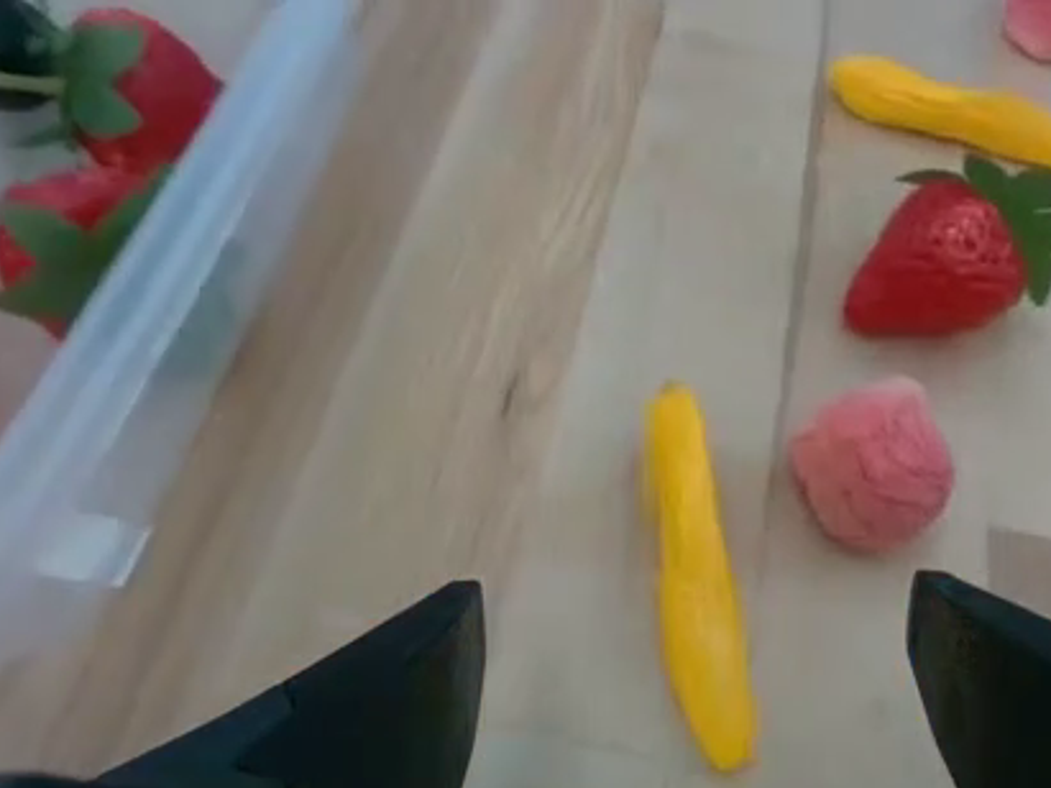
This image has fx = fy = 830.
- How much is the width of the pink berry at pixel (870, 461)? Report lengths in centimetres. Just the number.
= 2.7
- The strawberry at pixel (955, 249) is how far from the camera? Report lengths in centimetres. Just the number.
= 16.2
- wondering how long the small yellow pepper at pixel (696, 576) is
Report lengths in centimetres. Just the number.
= 6.9
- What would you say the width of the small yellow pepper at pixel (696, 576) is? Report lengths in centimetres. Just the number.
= 1.4
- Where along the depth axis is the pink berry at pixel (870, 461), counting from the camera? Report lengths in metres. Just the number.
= 0.143
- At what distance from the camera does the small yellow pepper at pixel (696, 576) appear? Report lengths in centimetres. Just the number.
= 14.2
